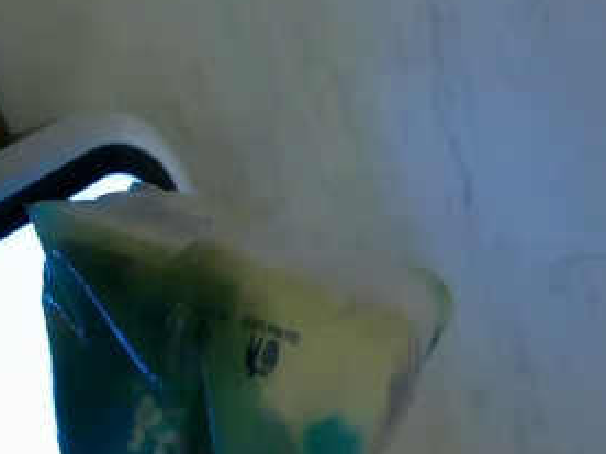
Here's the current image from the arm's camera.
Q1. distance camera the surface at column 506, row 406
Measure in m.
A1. 0.219 m.

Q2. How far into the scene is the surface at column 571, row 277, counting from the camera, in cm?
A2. 19.6 cm.

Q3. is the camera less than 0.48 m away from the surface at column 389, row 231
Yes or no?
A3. Yes.

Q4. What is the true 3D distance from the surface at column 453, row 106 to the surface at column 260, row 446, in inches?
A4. 5.2 in.

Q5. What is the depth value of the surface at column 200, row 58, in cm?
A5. 20.9 cm.

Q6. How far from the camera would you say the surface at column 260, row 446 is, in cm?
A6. 7.8 cm.

